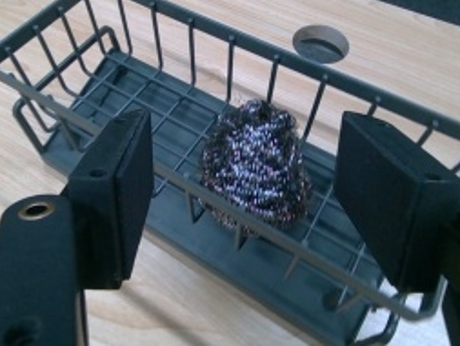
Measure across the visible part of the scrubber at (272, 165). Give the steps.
Real span ≈ 5.1 cm
Endpoints: (213, 131), (310, 188)
Apparent span = √((310 - 213)² + (188 - 131)²) = 113 px
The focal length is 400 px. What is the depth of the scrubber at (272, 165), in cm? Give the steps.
Distance from the camera = focal length × real span / apparent span = 400 × 5.1 / 113 = 18.1 cm
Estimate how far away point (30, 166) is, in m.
0.28
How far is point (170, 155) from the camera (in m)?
0.25
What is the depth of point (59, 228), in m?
0.06
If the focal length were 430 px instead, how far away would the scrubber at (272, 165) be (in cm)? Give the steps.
Distance from the camera = focal length × real span / apparent span = 430 × 5.1 / 113 = 19.4 cm
